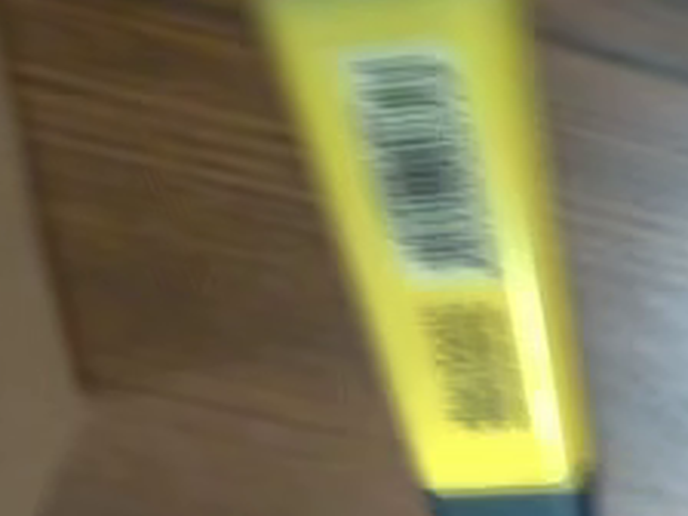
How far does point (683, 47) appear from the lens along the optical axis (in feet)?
0.352

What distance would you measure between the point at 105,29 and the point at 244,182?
0.025 metres

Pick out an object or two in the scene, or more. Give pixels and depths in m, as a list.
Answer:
- highlighter (428, 287): 0.117 m

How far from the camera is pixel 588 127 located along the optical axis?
0.116 metres

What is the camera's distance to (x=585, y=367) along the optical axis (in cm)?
14.2

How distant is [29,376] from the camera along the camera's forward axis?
159 millimetres

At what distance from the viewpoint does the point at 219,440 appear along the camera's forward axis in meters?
0.167

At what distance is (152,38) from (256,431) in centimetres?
6.9

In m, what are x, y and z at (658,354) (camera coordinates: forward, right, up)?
(0.137, 0.045, -0.014)

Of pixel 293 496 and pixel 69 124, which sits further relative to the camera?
pixel 293 496

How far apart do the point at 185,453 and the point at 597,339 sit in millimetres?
72

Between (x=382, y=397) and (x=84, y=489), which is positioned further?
(x=84, y=489)

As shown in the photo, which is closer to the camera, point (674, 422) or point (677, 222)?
point (677, 222)

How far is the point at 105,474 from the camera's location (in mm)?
178

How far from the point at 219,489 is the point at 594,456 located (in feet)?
0.209

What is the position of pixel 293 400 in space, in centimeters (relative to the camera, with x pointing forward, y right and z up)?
(15.7, -0.7, -2.2)

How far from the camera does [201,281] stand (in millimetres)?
145

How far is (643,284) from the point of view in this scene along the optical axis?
0.130 meters
